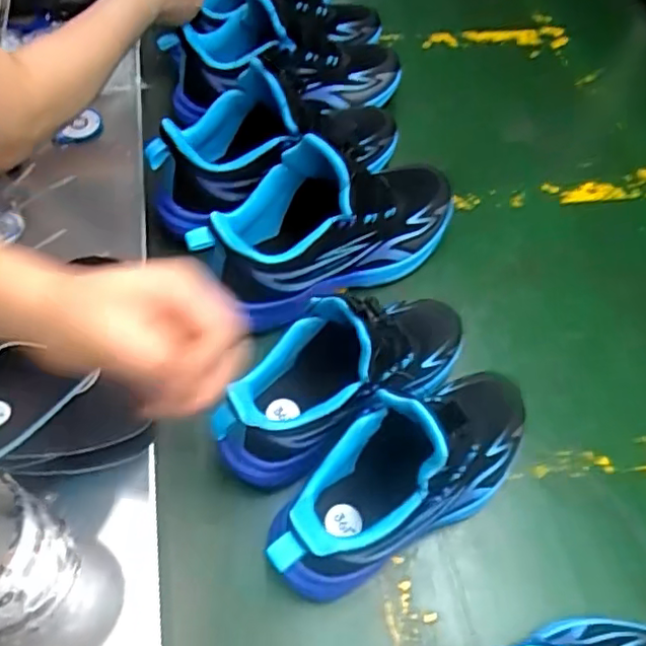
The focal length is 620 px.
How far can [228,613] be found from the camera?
0.464 m

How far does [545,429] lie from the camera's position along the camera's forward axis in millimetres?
560

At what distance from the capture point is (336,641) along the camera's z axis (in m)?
0.461

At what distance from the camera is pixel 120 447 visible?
46.0cm

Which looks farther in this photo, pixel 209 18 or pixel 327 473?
pixel 209 18

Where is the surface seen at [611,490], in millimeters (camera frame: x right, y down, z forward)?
(243, 140, 540)

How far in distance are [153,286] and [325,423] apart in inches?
8.97

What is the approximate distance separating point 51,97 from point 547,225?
529mm

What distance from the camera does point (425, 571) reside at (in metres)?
0.491

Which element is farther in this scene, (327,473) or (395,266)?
(395,266)

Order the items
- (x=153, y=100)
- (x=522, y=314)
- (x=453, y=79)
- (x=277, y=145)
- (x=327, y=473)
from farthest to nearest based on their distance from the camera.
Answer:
(x=453, y=79), (x=153, y=100), (x=522, y=314), (x=277, y=145), (x=327, y=473)

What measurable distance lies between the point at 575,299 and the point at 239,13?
1.610 ft

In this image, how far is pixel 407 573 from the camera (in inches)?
19.29

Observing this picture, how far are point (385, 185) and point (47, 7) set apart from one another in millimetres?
534

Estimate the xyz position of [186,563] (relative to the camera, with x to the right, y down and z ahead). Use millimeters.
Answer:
(-101, 176, 474)

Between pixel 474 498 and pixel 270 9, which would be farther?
pixel 270 9

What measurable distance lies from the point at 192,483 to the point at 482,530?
0.769 ft

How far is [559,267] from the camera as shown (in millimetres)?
672

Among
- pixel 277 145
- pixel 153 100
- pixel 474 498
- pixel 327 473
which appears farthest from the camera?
pixel 153 100

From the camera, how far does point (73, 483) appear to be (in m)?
0.462

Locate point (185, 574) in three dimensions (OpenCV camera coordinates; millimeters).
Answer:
(-101, 183, 471)

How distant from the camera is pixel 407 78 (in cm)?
88.6

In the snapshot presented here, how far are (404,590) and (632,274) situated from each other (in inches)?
16.32
